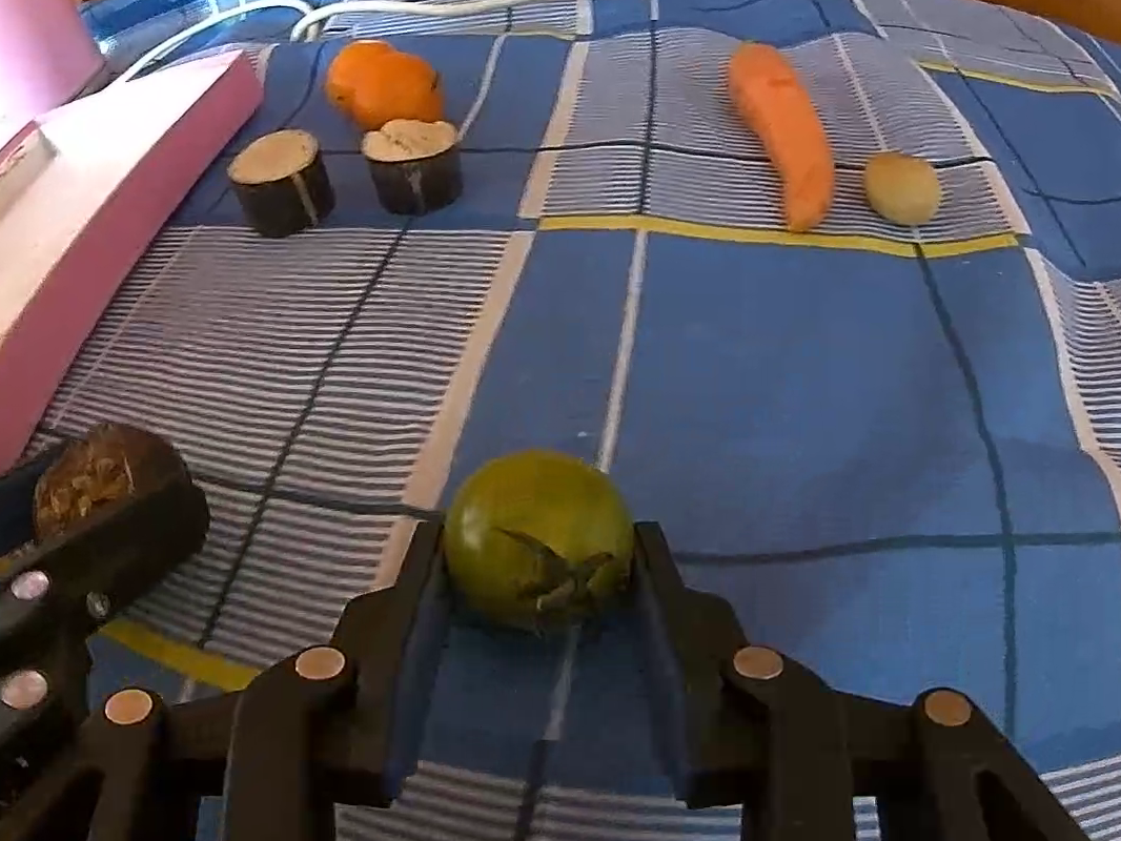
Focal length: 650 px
<question>Which way would a fan aimed from the green tomato at pixel (541, 527) at the carrot push the air, right or left as seen by the camera?</question>
<answer>right</answer>
<question>If a scanner bar swept this photo starting at its right side, which would it pass over sooner, the carrot or the green tomato at pixel (541, 527)?</question>
<answer>the carrot</answer>
<question>Which direction, right or left, would you tug the blue checked cloth at pixel (1050, 451) to get it nearer the middle of the image?</question>
<answer>left</answer>
<question>In a camera frame with z pointing forward, is the z-offset from the carrot to the green tomato at pixel (541, 527) negative or positive?</question>
<answer>negative</answer>
<question>Would the carrot lead if the carrot and the green tomato at pixel (541, 527) got reeled in toward the camera together?</question>
<answer>no</answer>
<question>Would tapping the blue checked cloth at pixel (1050, 451) from the left move it closer to the middle of the image?</question>
<answer>no</answer>
